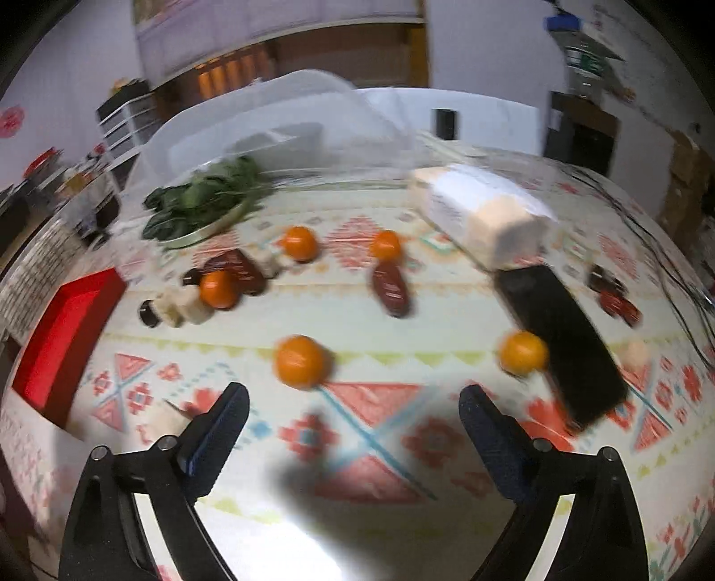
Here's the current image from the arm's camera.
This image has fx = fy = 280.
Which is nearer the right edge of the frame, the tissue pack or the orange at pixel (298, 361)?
the tissue pack
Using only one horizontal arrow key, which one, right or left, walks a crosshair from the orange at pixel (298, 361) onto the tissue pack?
right
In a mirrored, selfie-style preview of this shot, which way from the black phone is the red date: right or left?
right
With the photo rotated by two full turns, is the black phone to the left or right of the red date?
right
